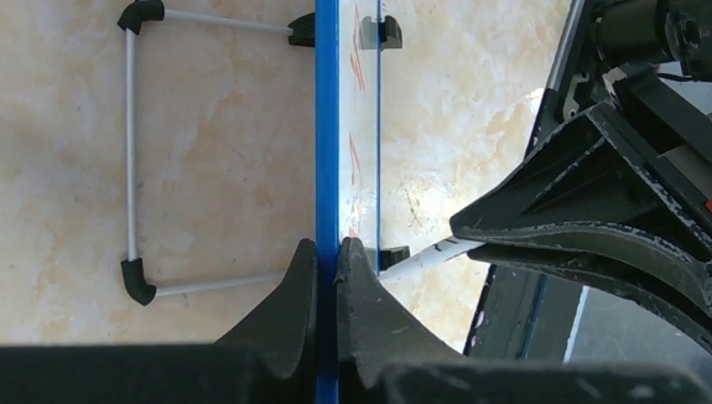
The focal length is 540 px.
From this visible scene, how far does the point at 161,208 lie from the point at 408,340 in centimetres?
23.4

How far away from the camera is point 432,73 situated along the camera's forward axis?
0.395 metres

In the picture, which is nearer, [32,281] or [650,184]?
[650,184]

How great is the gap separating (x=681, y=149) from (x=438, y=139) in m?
0.222

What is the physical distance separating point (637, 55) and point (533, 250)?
31.6 centimetres

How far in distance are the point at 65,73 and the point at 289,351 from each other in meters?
0.239

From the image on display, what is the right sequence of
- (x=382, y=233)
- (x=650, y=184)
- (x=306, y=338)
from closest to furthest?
1. (x=306, y=338)
2. (x=650, y=184)
3. (x=382, y=233)

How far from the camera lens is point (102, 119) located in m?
0.266

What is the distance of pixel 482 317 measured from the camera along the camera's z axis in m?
0.437

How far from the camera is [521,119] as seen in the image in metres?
0.455

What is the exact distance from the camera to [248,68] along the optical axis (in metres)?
0.311

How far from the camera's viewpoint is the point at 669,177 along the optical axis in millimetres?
182

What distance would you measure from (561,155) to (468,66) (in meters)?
0.198

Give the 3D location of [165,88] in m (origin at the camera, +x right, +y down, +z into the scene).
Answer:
(-0.104, -0.062, 0.284)

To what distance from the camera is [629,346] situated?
55.9 cm

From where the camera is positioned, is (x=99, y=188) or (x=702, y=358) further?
(x=702, y=358)

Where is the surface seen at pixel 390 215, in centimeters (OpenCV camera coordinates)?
(2.4, 0.9, 37.9)

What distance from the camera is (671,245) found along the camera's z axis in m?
0.169

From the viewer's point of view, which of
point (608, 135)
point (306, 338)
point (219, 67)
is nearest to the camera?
point (306, 338)

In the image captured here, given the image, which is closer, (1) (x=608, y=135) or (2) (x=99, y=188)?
(1) (x=608, y=135)

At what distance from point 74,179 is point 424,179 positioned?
0.233 meters

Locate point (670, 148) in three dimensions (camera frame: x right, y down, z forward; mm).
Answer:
(116, -20, 202)

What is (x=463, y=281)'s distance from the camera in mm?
425
